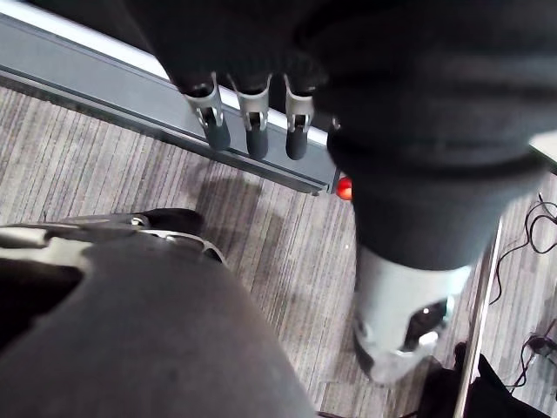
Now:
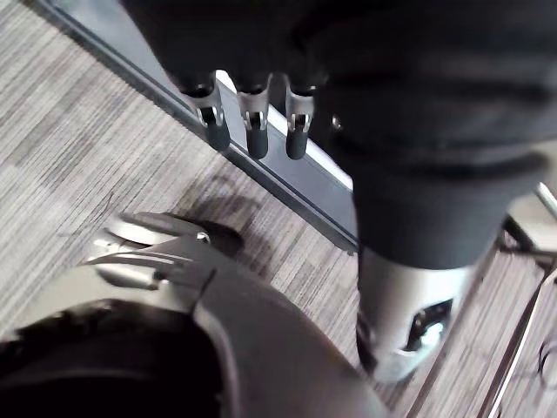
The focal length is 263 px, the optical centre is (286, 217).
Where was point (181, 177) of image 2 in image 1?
[111, 172]
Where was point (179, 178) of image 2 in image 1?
[110, 175]
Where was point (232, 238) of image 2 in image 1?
[189, 217]
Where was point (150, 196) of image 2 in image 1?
[87, 202]
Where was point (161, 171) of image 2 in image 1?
[87, 173]
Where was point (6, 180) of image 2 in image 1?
out of view
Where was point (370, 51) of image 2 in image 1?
on the gripper
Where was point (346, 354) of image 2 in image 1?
[340, 288]
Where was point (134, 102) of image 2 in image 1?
[28, 109]
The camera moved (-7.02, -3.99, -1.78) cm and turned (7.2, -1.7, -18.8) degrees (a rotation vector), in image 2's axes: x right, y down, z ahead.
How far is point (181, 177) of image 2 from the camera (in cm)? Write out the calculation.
Match in image 1: (111, 172)
Lens distortion: small
With the camera's turn undone = (111, 172) rotated by (-7.2, 1.7, 18.8) degrees = (144, 155)
Disparity in x = 144 - 181 = -37 px
Pixels from centre = 144 - 286 = -142 px
Depth = (focal length * move right - pixels from centre * move ahead) / disparity = (263 * (-7.02) - (-142) * (-1.78)) / (-37) = (-1846.26 - 252.76) / (-37) = -2099.02 / (-37) = 56.7 cm
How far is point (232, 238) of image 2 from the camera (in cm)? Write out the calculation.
Match in image 1: (189, 217)
Lens distortion: small
With the camera's turn undone = (189, 217) rotated by (-7.2, 1.7, 18.8) degrees = (197, 220)
Disparity in x = 197 - 232 = -35 px
Pixels from centre = 197 - 286 = -89 px
Depth = (focal length * move right - pixels from centre * move ahead) / disparity = (263 * (-7.02) - (-89) * (-1.78)) / (-35) = (-1846.26 - 158.42) / (-35) = -2004.68 / (-35) = 57.3 cm
